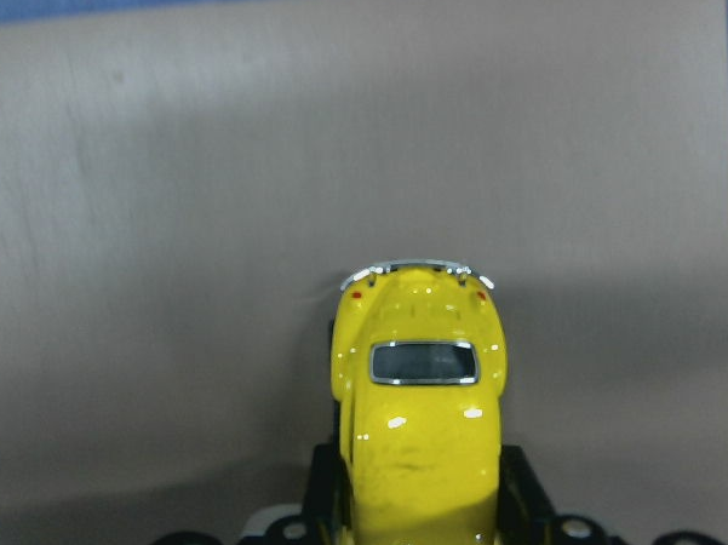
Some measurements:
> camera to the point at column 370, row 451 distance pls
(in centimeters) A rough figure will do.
~13 cm
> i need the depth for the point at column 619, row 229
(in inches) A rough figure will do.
~7 in
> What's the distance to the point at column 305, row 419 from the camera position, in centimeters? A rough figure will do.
~17 cm
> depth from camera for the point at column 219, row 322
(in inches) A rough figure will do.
~6 in
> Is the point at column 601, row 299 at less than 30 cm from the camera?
yes
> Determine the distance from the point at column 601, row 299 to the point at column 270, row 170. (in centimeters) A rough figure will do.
~11 cm
